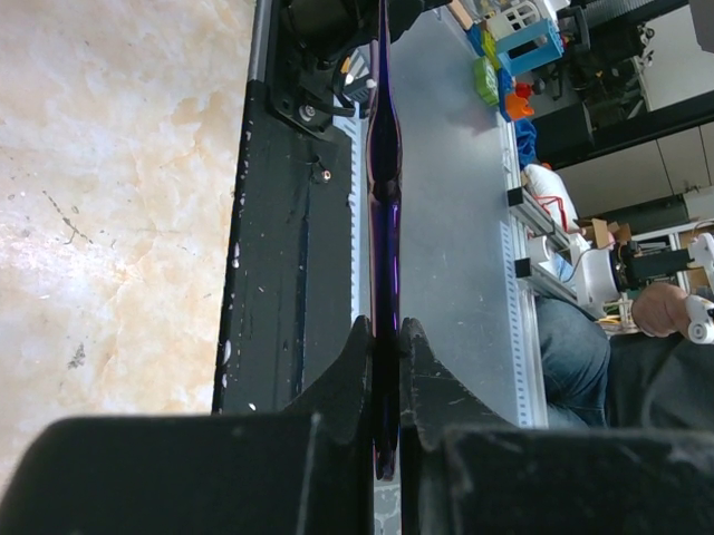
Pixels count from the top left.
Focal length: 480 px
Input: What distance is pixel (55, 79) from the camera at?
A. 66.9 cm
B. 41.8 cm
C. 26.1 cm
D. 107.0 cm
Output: C. 26.1 cm
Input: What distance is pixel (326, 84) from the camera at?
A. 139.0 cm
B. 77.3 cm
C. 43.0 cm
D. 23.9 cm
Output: C. 43.0 cm
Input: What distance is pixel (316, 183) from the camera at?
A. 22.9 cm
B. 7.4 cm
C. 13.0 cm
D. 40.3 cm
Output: D. 40.3 cm
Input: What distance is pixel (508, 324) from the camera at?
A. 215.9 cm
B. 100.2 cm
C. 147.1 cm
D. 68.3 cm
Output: D. 68.3 cm
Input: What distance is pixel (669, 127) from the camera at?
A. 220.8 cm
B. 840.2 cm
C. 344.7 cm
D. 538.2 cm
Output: C. 344.7 cm
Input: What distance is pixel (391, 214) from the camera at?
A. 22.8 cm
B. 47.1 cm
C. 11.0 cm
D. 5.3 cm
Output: C. 11.0 cm
